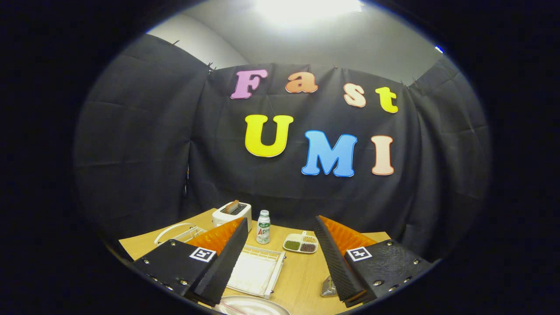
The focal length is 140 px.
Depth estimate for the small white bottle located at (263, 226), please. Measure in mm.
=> About 519 mm
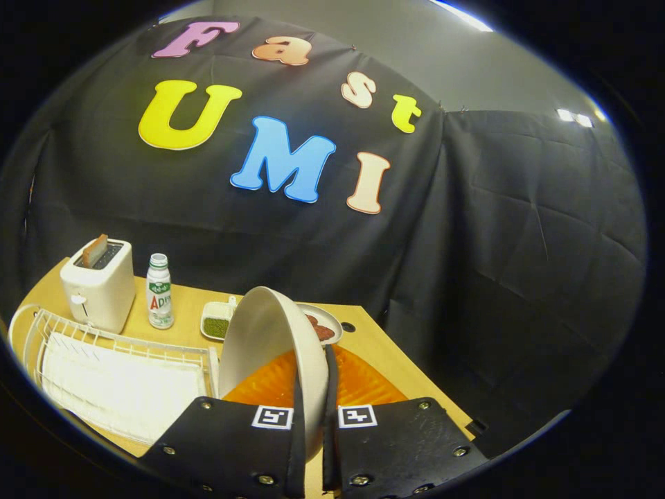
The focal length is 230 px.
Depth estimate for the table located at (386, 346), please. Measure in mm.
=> About 632 mm
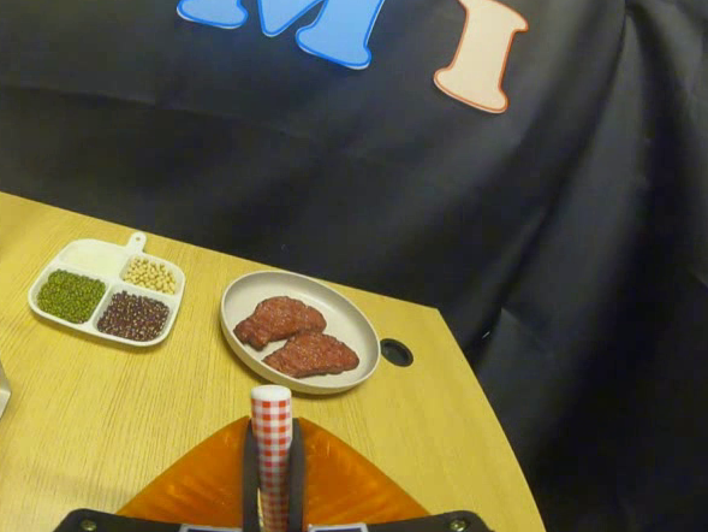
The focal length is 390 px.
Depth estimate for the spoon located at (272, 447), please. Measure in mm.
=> About 114 mm
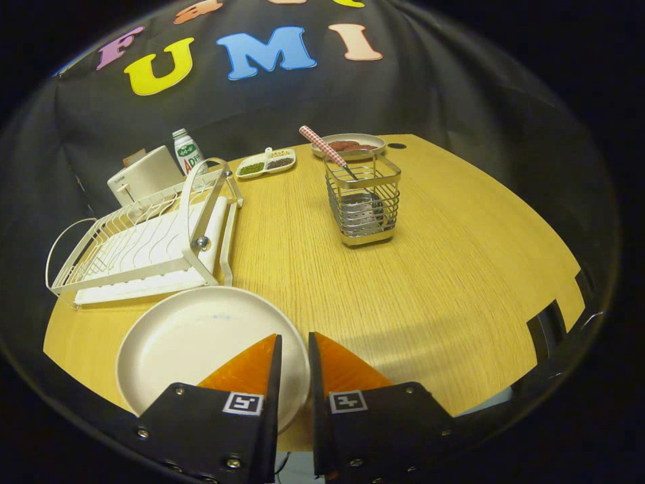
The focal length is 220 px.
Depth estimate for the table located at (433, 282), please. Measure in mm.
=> About 206 mm
